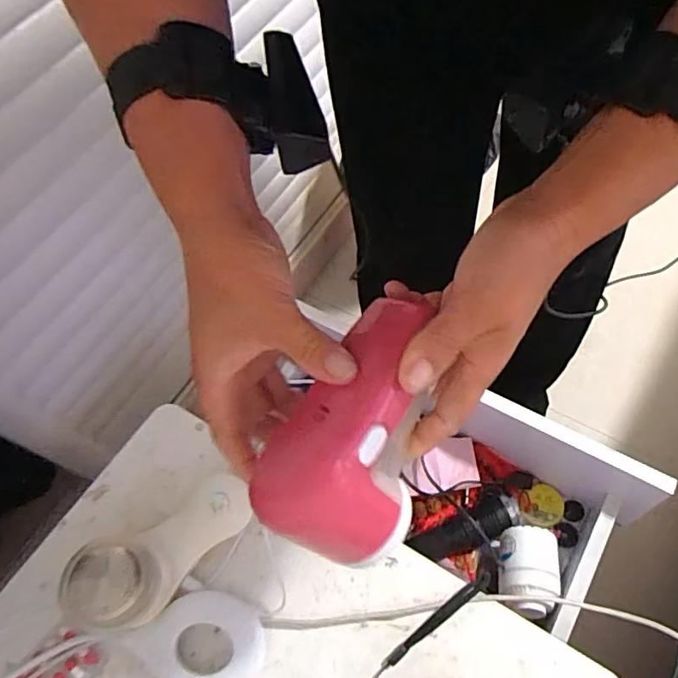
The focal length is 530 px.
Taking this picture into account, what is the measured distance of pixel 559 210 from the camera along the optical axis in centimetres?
24.2

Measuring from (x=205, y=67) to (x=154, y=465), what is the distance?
13.63 inches

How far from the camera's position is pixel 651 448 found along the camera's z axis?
91.2cm

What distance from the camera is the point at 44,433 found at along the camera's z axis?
2.418 feet

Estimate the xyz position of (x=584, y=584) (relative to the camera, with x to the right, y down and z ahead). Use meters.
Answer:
(0.236, 0.236, 0.471)

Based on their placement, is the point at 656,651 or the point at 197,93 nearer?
the point at 197,93

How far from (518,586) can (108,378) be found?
2.019ft

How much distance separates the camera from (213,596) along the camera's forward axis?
41.2 cm

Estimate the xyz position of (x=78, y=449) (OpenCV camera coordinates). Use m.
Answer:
(-0.368, 0.162, 0.788)

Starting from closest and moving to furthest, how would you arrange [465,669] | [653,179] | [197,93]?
[653,179], [197,93], [465,669]

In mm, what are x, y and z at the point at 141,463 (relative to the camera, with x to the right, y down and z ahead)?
(-180, 118, 504)

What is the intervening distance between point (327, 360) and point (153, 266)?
1.940 ft

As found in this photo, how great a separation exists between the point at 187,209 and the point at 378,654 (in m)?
0.34

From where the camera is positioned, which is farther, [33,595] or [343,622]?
[33,595]

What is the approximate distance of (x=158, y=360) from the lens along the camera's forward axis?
0.85m

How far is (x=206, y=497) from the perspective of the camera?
0.44 metres

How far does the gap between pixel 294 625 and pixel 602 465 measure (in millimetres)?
328

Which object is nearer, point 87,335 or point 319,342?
point 319,342

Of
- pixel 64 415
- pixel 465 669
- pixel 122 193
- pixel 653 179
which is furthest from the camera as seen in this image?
pixel 64 415

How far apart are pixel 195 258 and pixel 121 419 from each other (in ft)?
2.11

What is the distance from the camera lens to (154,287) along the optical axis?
0.80 metres

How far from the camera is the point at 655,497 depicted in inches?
18.67

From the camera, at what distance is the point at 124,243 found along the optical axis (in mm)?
730
